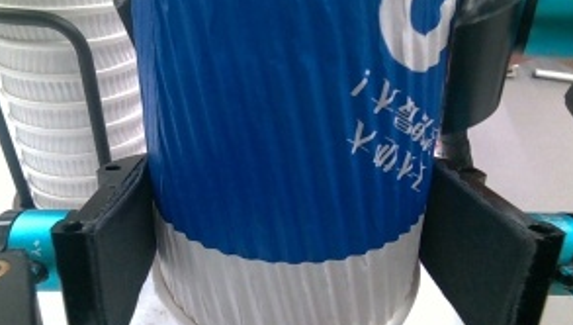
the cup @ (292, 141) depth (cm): 6.8
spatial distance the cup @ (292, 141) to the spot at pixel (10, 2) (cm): 17.2
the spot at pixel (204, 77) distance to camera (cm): 6.6
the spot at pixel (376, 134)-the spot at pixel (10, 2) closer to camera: spot at pixel (376, 134)
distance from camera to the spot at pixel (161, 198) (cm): 8.5
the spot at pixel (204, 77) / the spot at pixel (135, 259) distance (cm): 4.2
